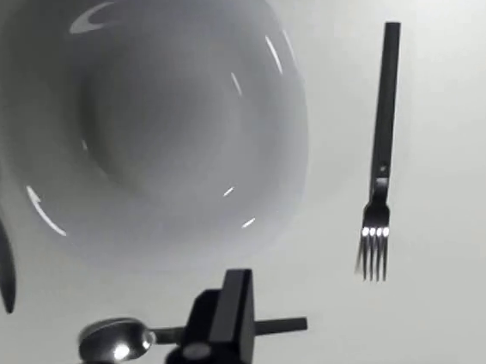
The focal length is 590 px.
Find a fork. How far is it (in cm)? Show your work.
Pixel: (377, 212)
Edge pixels: (370, 279), (388, 23)
Size in the image = √((388 − 370)² + (279 − 23)²) = 257 px
True size ≈ 20.2 cm
Distance from the camera = focal length × true size ÷ size in the image = 590 × 20.2 ÷ 257 = 46.4 cm
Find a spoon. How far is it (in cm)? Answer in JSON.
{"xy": [118, 339], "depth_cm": 49.4}
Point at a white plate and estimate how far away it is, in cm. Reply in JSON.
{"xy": [152, 126], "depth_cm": 44.2}
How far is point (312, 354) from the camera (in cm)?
51.8
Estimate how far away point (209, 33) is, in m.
0.417
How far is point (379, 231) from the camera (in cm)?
47.7
